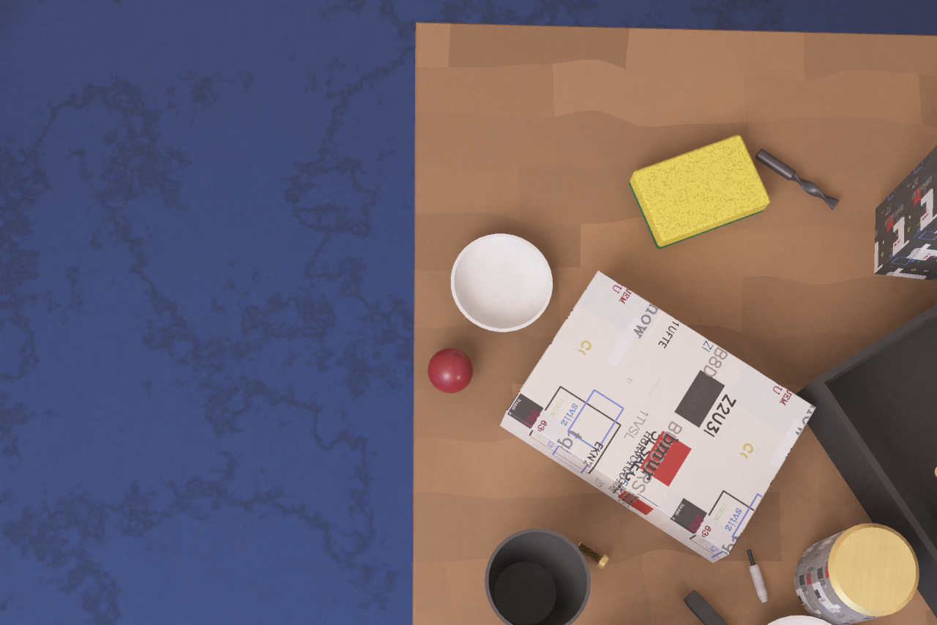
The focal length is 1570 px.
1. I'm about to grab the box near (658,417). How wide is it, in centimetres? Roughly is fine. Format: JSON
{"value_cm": 22}
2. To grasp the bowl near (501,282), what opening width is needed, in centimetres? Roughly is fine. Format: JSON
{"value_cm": 9}
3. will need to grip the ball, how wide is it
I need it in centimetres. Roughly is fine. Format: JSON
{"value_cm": 4}
